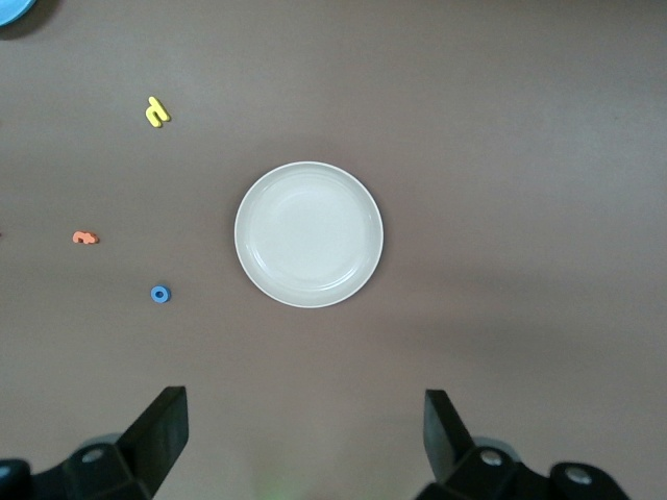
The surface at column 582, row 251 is 0.0 centimeters above the table.
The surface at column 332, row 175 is 1.7 centimeters above the table.
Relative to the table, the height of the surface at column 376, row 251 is 2.1 centimeters.
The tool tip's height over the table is 40.6 centimeters.
